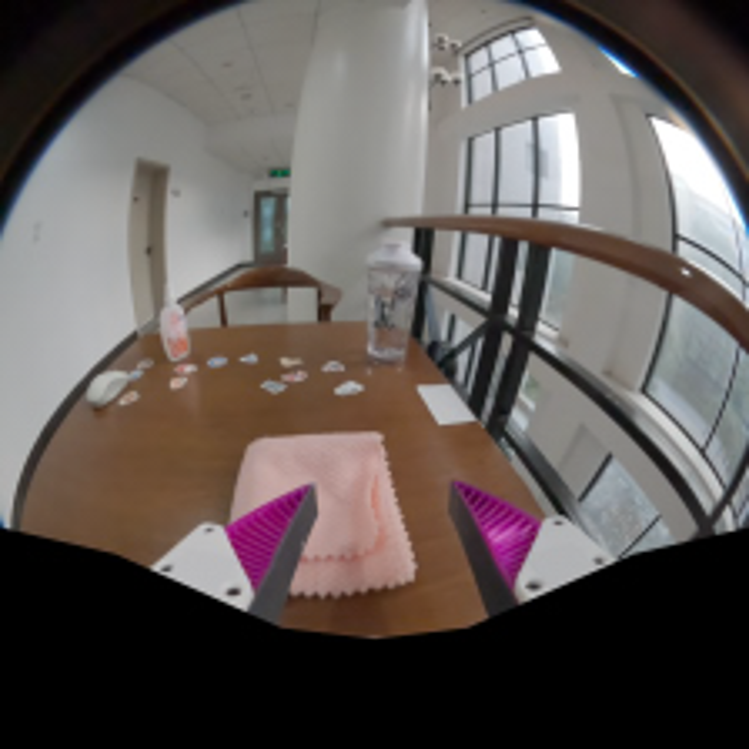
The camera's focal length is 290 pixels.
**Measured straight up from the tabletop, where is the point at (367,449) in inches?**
Its height is 1.4in.

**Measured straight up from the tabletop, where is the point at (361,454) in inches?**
Its height is 1.2in.

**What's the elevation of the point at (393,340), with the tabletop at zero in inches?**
Its height is 2.1in.

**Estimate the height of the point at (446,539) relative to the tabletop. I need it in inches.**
Its height is 0.0in.

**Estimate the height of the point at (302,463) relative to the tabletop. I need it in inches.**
Its height is 1.1in.

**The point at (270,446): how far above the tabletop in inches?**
It's 1.3in up.

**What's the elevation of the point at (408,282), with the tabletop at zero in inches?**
It's 6.1in up.

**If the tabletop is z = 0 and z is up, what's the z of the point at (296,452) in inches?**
Its height is 1.3in.

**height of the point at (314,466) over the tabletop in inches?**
Its height is 1.1in.

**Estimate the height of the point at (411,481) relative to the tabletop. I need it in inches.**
Its height is 0.0in.

